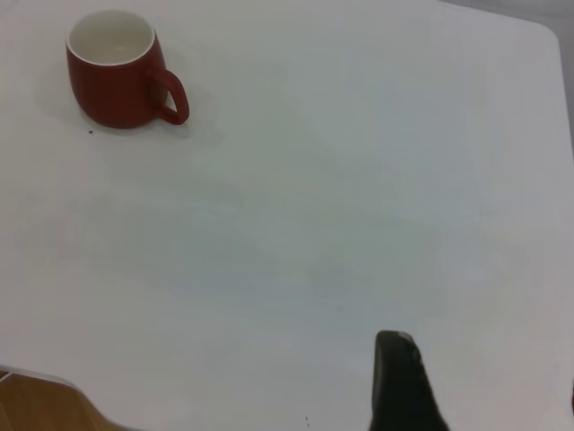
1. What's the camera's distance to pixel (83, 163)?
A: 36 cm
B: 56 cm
B
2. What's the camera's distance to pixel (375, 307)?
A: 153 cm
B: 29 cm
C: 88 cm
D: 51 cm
D
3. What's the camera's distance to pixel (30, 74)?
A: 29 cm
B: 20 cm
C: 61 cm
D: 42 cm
C
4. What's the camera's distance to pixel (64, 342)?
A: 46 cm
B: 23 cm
A
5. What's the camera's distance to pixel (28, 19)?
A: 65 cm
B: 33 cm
A
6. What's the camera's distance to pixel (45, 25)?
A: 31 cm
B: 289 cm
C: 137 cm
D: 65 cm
D
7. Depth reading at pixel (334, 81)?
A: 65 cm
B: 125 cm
A
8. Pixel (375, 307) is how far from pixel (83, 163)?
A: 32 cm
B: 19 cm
A
